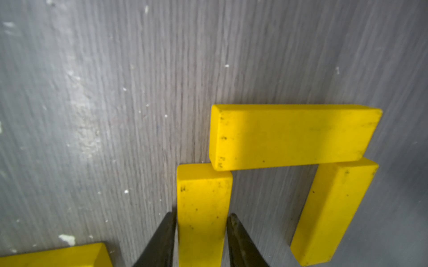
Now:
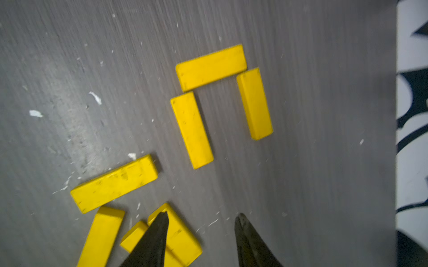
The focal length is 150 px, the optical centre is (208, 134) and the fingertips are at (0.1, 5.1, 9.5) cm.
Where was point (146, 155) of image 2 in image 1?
[97, 243]
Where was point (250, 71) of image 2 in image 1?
[361, 167]
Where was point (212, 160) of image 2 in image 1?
out of view
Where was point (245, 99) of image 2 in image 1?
[322, 209]
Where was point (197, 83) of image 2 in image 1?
[249, 165]
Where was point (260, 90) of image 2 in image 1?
[354, 204]
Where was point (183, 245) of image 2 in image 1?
out of view
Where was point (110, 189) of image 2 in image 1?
out of view
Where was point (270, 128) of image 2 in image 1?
[329, 256]
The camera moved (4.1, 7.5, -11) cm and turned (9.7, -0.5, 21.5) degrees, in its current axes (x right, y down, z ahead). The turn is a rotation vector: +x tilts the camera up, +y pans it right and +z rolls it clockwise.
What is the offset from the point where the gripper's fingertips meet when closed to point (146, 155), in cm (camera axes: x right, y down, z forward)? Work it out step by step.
Match in image 1: (97, 243)
Lens distortion: small
Corrected for the turn = (97, 243) rotated by (-9.7, 0.5, -21.5) degrees = (140, 328)
Parallax in y = 328 - 155 = 173 px
Pixels from centre = 328 - 134 = 194 px
Depth = (focal length · move down - pixels from centre · move ahead) / parallax = (150 · 7.5 - 194 · (-11)) / 173 = (1125 - (-2134)) / 173 = 3259 / 173 = 18.8 cm
Right of the camera = (x - centre x) · depth / focal length = (146 - 208) · 18.8 / 150 = -7.8 cm
Down from the camera = (y - centre y) · depth / focal length = (155 - 134) · 18.8 / 150 = 2.6 cm
From the fingertips = (right, down, depth) - fingertips = (-7.8, 2.6, 18.8) - (0.1, 5.1, 9.5) = (-7.9, -2.5, 9.3) cm
Between the fingers? no
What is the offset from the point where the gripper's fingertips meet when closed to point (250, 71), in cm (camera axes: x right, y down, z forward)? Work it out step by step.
Match in image 1: (361, 167)
Lens distortion: small
Corrected for the turn = (361, 167) rotated by (-9.7, 0.5, -21.5) degrees = (373, 133)
Parallax in x = 373 - 250 = 123 px
Pixels from centre = 373 - 208 = 165 px
Depth = (focal length · move right - pixels from centre · move ahead) / parallax = (150 · 4.1 - 165 · (-11)) / 123 = (615 - (-1815)) / 123 = 2430 / 123 = 19.8 cm
Right of the camera ≈ 5.5 cm
Down from the camera ≈ -7.7 cm
From the fingertips = (right, down, depth) - fingertips = (5.5, -7.7, 19.8) - (0.1, 5.1, 9.5) = (5.4, -12.8, 10.3) cm
Between the fingers? no
